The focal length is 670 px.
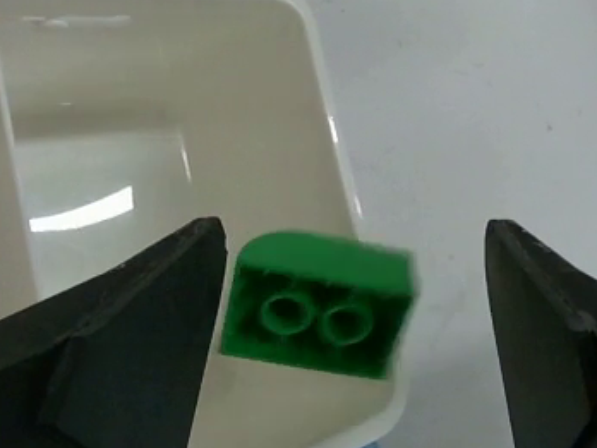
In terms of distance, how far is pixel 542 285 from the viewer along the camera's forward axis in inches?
3.94

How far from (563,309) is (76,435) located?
6.4cm

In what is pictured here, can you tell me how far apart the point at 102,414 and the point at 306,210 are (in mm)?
139

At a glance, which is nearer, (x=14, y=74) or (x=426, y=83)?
(x=14, y=74)

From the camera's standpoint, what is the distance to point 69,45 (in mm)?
205

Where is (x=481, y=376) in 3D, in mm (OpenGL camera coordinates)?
(95, -79, -346)

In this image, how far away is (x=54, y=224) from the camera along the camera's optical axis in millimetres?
255

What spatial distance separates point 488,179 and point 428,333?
100 millimetres

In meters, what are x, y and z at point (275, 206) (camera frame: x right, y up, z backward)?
(-0.008, 0.006, -0.240)

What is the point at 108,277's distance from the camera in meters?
0.11

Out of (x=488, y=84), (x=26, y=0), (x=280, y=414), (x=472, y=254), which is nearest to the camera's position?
(x=26, y=0)

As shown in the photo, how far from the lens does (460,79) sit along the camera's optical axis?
37.8 cm

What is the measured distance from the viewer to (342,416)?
20.6cm

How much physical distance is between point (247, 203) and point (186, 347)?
5.09 inches

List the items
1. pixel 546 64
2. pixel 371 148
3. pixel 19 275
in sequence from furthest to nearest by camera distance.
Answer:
pixel 546 64 → pixel 371 148 → pixel 19 275

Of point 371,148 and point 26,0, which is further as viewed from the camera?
point 371,148

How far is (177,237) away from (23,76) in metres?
0.12

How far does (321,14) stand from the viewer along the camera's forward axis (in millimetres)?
337

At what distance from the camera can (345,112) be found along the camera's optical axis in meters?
0.33

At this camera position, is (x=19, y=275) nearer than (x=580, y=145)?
Yes

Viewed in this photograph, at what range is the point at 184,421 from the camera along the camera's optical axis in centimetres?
12.8

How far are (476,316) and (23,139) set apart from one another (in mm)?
230

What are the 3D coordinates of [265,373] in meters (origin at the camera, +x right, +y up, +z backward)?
(-0.012, -0.056, -0.262)
